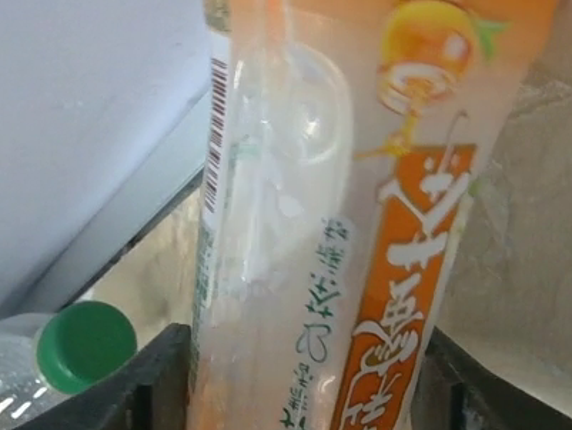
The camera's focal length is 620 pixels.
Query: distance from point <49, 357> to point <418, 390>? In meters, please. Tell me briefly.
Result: The estimated distance from point <418, 390> to point <49, 357> is 0.132 m.
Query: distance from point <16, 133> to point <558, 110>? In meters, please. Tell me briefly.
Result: The estimated distance from point <558, 110> to point <16, 133> is 0.158 m.
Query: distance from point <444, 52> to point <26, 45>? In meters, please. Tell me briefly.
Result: The estimated distance from point <26, 45> to point <444, 52> is 0.118 m.
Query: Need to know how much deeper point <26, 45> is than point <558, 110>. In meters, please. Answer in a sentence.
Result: The distance from the camera to point <26, 45> minus the distance to point <558, 110> comes out to 0.037 m.
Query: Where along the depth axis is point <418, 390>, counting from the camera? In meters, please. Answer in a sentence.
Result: From the viewpoint of this photo, point <418, 390> is 0.128 m away.
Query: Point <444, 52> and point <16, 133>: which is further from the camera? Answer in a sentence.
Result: Between point <444, 52> and point <16, 133>, the one lying at greater depth is point <16, 133>.
